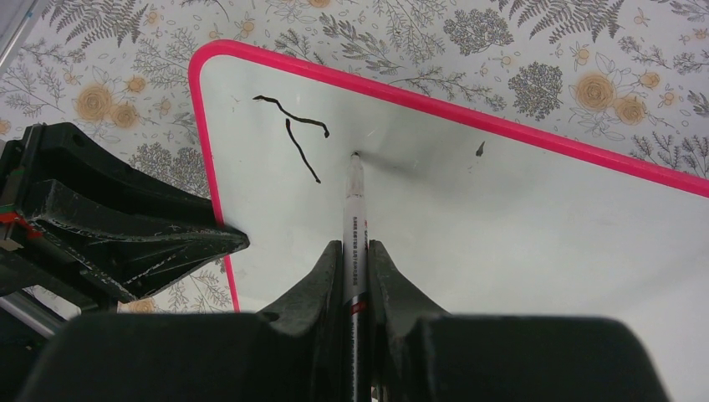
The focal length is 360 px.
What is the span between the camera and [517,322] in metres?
0.034

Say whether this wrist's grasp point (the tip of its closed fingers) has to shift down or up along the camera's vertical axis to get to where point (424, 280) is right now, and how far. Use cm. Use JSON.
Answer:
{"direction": "down", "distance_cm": 3.2}

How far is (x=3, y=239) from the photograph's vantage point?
16.2 cm

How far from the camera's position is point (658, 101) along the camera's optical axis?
375mm

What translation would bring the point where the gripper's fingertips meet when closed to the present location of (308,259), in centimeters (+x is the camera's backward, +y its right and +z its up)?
(-10.7, -3.5, -2.0)

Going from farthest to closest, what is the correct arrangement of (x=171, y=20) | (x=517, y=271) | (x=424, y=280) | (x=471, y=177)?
1. (x=171, y=20)
2. (x=424, y=280)
3. (x=517, y=271)
4. (x=471, y=177)

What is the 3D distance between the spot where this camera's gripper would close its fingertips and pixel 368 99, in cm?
6.9

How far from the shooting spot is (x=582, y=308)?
21.5 centimetres

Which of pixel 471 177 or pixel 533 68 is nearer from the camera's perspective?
pixel 471 177

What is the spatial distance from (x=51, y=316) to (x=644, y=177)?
22.12 inches

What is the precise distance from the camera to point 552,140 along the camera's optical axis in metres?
0.153

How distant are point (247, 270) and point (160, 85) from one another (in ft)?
0.883

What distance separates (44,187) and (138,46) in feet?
1.068

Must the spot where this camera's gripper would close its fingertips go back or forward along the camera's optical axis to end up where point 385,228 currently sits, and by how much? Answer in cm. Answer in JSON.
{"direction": "forward", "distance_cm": 6.7}

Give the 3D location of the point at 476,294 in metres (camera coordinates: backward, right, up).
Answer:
(-0.235, 0.077, -0.058)

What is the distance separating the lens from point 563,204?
0.172 m

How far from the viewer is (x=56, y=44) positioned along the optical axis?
42.8 cm

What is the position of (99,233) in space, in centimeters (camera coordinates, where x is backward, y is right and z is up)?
(-18.5, -13.4, -1.5)

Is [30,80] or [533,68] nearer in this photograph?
[533,68]

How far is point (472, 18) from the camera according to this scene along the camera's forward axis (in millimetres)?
393

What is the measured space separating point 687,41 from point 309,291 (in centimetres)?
49.7

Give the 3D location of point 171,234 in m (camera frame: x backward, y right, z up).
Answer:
(-0.219, -0.113, -0.018)

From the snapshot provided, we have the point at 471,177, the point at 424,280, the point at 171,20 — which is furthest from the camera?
the point at 171,20

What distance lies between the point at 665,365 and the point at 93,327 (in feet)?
1.013

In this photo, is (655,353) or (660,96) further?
(660,96)

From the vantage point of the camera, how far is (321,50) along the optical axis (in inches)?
15.91

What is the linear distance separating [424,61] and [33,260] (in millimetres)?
369
